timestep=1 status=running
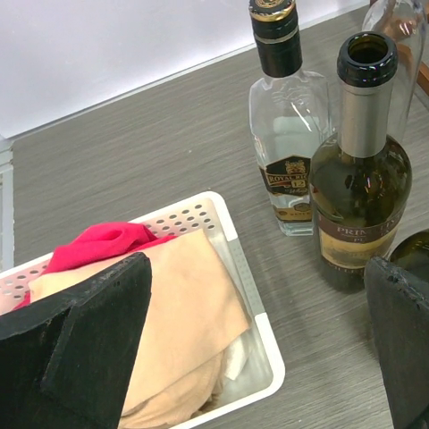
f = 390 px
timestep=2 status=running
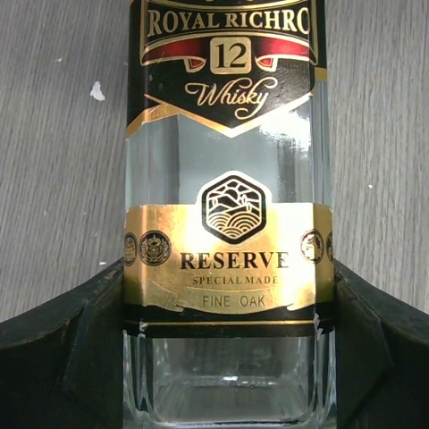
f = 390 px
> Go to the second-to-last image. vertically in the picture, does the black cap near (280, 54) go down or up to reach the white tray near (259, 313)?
down
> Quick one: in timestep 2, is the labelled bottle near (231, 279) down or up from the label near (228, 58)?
down
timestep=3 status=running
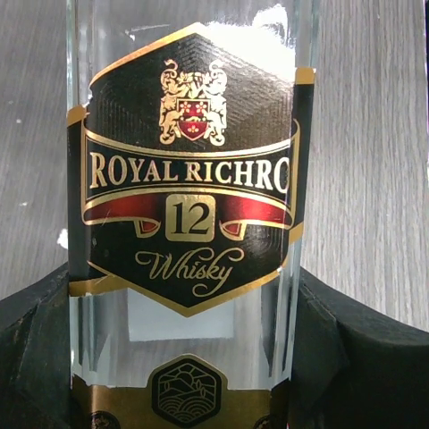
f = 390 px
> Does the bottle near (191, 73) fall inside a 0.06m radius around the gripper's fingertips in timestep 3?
no
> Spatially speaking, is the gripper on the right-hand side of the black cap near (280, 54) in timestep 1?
no
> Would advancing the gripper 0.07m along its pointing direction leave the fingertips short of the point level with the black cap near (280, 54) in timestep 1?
yes
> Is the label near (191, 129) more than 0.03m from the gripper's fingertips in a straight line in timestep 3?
yes
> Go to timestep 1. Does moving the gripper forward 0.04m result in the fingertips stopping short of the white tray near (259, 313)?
yes
